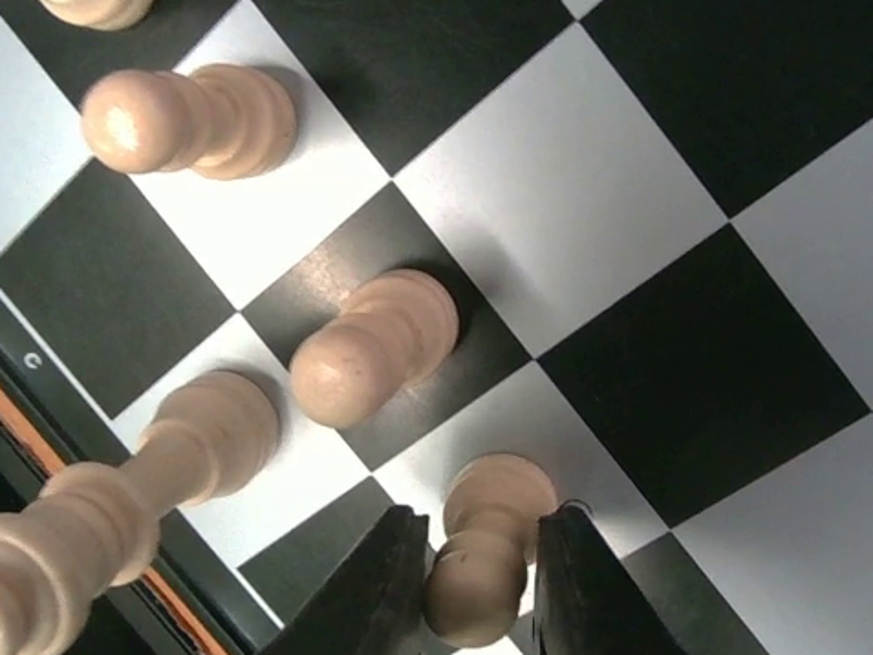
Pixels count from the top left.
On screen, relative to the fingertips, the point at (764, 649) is lower.
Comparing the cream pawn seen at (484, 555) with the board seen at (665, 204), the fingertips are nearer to the cream pawn.
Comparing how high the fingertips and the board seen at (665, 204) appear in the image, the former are lower.
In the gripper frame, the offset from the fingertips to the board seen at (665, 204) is 0.9 inches right, 1.7 inches up and 0.7 inches forward.
